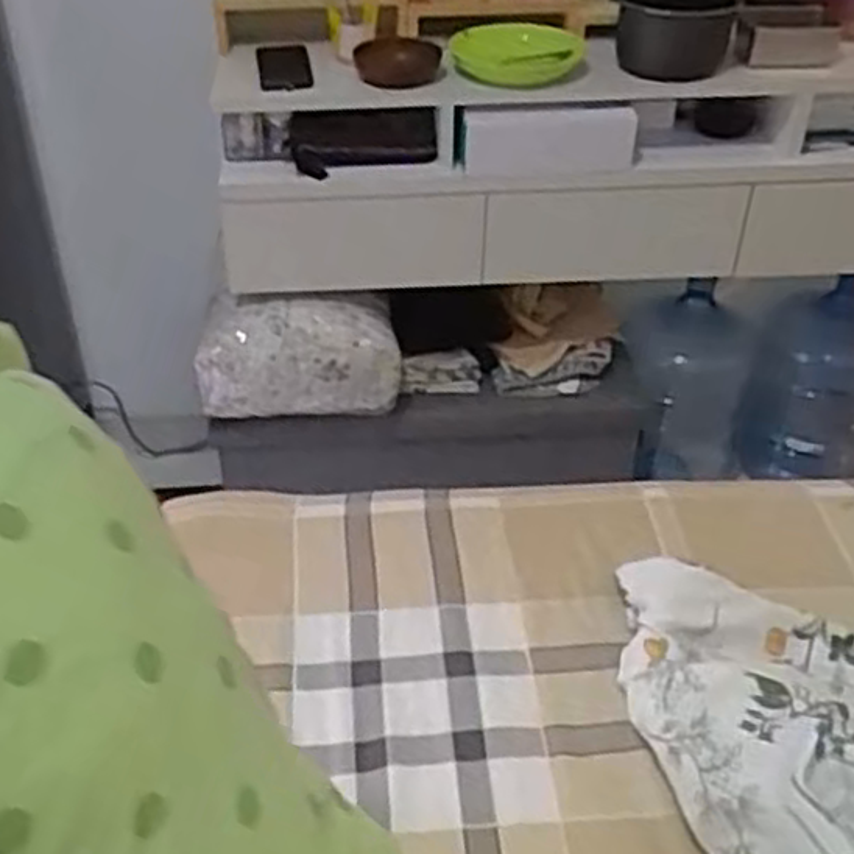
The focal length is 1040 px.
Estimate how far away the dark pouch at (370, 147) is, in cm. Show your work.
Endpoints: (286, 144), (437, 138)
Real size ≈ 22.0 cm
Size in the image = √((437 - 286)² + (144 - 138)²) = 151 px
Distance = focal length × real size / size in the image = 1040 × 22.0 / 151 = 151.5 cm
